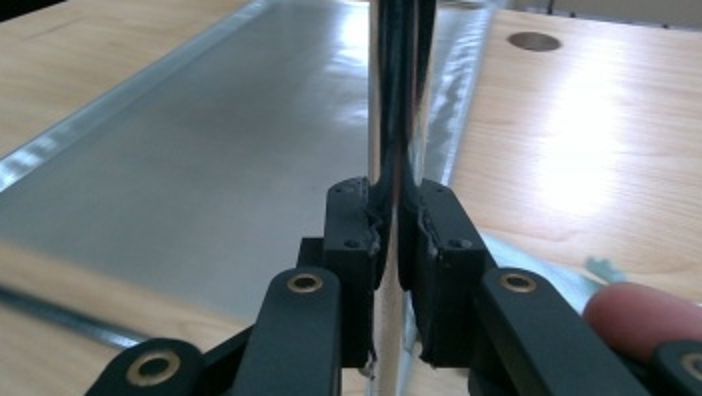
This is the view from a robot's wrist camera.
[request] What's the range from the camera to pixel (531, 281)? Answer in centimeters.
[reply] approximately 7.2 centimeters
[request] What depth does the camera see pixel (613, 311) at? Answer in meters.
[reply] approximately 0.070 meters
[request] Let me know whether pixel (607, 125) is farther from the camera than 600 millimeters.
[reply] no
